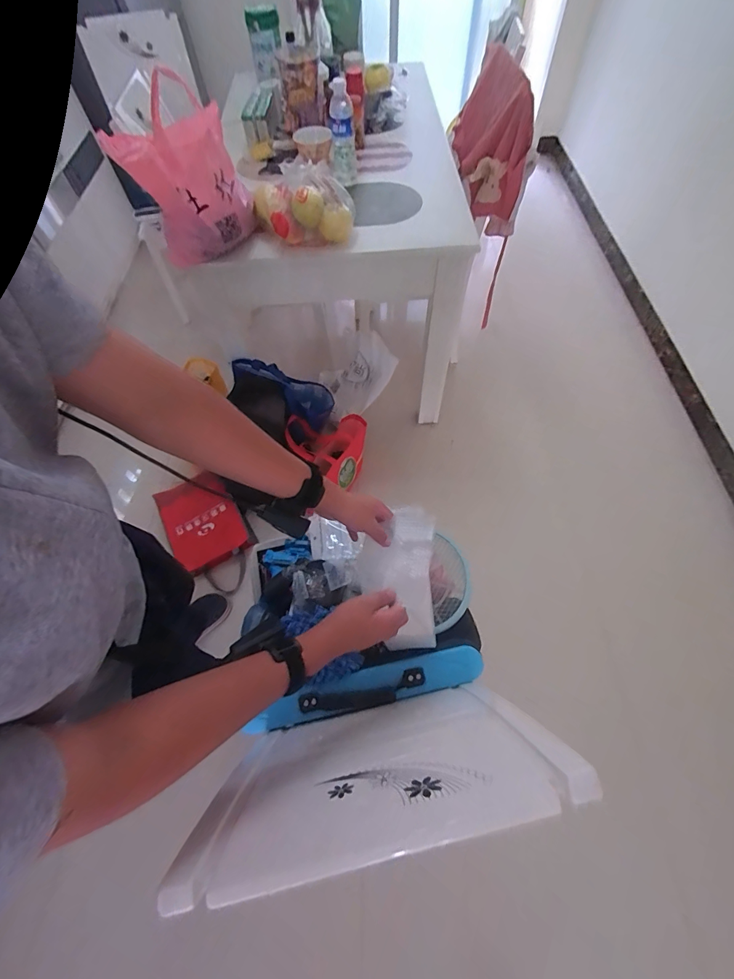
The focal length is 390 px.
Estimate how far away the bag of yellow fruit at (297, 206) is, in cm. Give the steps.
Endpoints: (254, 205), (354, 205)
Physical size ≈ 26.1 cm
Size in the image = 354 - 254 = 100 px
Depth = focal length · physical size / size in the image = 390 · 26.1 / 100 = 101.8 cm
